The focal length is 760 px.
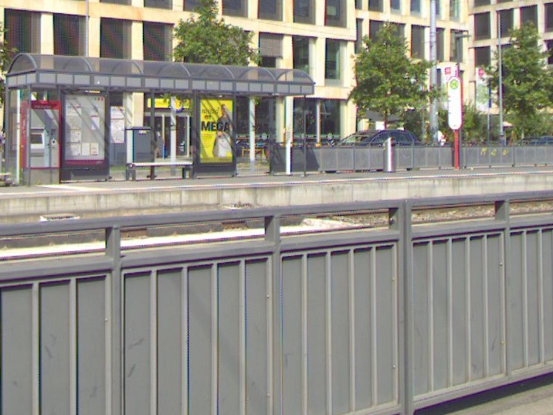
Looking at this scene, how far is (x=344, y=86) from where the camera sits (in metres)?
50.9

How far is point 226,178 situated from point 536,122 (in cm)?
5181

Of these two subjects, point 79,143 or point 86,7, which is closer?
point 79,143

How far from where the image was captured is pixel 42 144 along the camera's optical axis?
1741cm

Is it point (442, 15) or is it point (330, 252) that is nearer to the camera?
point (330, 252)

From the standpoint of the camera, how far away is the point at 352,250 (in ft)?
25.9

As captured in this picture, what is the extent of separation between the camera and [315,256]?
24.4 ft

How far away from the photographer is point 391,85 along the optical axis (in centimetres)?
4448

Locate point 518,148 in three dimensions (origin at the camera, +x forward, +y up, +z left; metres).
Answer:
(31.58, 2.29, -9.06)

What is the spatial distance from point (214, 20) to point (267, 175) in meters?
17.9

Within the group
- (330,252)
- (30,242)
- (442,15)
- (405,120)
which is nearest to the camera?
(330,252)

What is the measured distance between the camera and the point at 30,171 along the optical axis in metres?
17.4

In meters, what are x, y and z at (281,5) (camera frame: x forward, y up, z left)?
(46.93, 11.92, -0.31)

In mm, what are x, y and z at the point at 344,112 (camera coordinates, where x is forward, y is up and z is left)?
(51282, 6017, -4249)

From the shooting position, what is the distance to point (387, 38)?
144 feet

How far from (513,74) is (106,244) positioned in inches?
1805

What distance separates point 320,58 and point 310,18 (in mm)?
2534

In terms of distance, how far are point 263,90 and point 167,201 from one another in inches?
317

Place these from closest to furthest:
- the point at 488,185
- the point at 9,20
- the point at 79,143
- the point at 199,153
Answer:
the point at 79,143
the point at 199,153
the point at 488,185
the point at 9,20

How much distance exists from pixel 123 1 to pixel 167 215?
90.9 feet

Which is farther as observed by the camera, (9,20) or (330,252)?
(9,20)

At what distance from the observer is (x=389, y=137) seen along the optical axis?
2491 cm

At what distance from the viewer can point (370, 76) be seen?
43707mm
